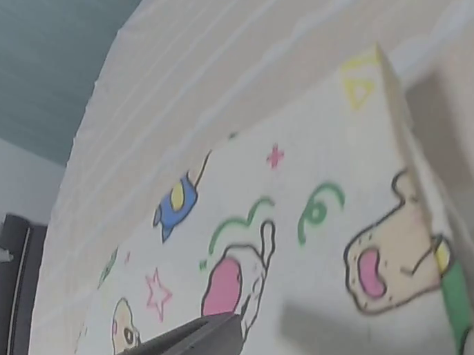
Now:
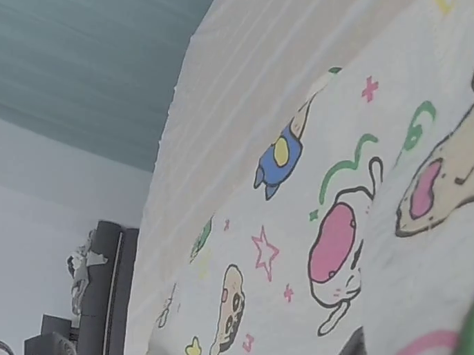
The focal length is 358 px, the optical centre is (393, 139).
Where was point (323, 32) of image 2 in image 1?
[240, 69]
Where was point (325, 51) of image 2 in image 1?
[239, 91]
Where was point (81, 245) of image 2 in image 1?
out of view
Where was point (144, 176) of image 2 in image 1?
[55, 171]
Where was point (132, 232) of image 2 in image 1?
[39, 230]
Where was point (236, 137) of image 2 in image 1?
[146, 161]
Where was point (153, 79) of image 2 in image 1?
[75, 68]
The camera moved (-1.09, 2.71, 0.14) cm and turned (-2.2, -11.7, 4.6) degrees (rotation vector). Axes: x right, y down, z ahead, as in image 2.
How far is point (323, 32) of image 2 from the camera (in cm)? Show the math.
Same point in image 1: (240, 69)
Lens distortion: too large to triangulate
Depth ≈ 26.8 cm
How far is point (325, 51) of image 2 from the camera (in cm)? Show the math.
Same point in image 1: (239, 91)
Lens distortion: too large to triangulate
Depth ≈ 25.2 cm
